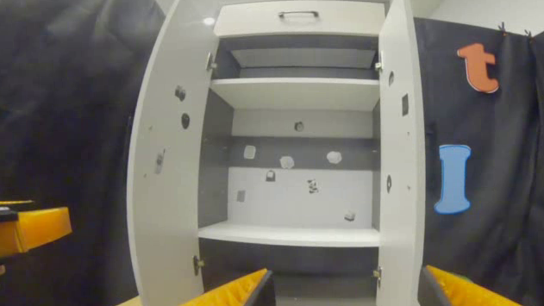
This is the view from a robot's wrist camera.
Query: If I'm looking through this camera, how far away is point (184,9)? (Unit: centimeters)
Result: 54.3cm
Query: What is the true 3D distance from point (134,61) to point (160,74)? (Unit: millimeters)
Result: 848mm
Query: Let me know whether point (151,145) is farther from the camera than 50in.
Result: nope
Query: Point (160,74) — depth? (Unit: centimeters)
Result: 51.8cm
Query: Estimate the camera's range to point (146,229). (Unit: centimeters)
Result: 46.3cm
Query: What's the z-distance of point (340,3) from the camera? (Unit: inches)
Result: 28.8in
